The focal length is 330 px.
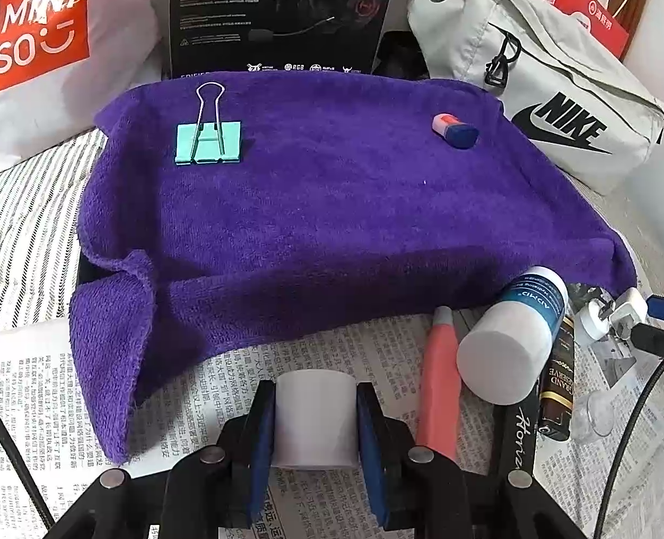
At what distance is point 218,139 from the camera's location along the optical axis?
0.19 m

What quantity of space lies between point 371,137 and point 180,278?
7.12 inches

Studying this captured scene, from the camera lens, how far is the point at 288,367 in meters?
0.13

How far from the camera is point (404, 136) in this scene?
0.26m

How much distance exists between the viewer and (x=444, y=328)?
0.14 meters

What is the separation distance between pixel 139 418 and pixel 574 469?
8.15 inches

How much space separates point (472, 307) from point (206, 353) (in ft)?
0.43

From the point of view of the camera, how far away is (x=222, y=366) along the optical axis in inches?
4.83

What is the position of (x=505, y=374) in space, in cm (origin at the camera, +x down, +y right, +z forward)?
(3.9, 6.8, 11.2)

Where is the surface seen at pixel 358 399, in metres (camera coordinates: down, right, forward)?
(0.043, 0.009, 0.104)

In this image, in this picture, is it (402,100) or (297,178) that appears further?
(402,100)

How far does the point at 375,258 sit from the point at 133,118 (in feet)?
0.59

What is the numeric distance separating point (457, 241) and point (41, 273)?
24.0cm

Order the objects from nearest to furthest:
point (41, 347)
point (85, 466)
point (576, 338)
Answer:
point (85, 466), point (41, 347), point (576, 338)

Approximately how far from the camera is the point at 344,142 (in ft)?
0.76

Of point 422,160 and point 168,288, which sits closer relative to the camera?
point 168,288

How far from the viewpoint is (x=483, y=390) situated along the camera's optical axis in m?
0.12

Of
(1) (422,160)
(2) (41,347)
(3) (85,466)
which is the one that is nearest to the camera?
(3) (85,466)

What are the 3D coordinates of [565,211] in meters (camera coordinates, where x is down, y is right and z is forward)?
(-0.054, 0.194, 0.224)

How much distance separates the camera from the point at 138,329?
86 millimetres

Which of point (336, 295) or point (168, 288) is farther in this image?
point (336, 295)

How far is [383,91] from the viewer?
0.27 m

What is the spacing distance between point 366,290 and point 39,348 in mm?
149
